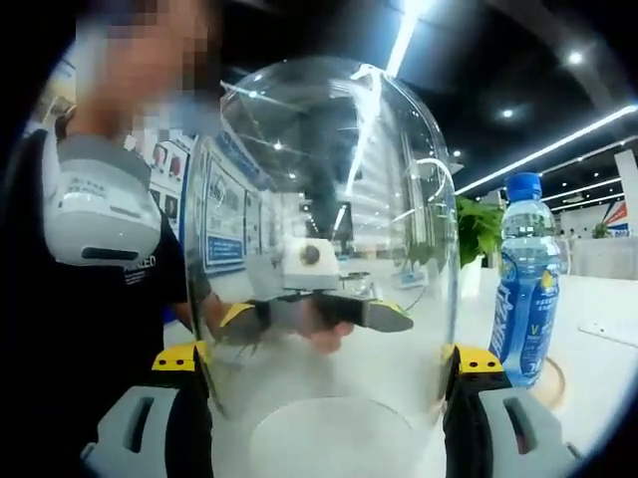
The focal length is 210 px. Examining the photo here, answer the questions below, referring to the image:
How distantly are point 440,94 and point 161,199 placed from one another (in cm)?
320.1

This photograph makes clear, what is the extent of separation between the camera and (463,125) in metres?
2.316

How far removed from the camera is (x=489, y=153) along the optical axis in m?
2.679

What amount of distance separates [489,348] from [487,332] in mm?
198

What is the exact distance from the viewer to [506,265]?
13.3 cm

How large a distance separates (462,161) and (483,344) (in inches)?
161.82

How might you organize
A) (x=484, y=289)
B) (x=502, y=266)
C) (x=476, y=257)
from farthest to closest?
(x=484, y=289), (x=476, y=257), (x=502, y=266)

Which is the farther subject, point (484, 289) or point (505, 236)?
point (484, 289)

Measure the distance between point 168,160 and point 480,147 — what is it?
4295 millimetres

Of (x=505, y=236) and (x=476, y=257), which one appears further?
(x=476, y=257)

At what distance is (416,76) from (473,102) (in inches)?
35.07

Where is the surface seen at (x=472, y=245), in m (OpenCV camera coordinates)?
(0.380, 0.003, 0.460)

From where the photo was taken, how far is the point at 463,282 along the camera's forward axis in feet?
1.697

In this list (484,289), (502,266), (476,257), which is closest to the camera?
(502,266)

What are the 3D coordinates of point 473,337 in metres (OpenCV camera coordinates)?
(0.260, 0.166, 0.283)

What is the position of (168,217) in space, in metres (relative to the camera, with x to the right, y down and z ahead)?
(-1.301, -0.220, 1.370)

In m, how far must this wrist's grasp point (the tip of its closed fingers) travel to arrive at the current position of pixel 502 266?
0.151

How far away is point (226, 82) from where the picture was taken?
165.6 cm

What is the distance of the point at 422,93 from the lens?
1954 millimetres

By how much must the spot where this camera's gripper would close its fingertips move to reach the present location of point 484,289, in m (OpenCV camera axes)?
(0.573, 0.112, 0.482)

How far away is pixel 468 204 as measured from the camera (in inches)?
18.77

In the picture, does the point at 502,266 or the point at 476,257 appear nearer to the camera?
the point at 502,266

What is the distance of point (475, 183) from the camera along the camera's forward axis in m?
3.735

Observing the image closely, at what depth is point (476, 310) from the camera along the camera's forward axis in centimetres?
41.9

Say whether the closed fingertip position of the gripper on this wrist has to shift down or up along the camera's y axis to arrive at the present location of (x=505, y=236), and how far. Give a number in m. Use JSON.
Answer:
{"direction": "up", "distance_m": 0.062}

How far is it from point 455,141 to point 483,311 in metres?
3.449
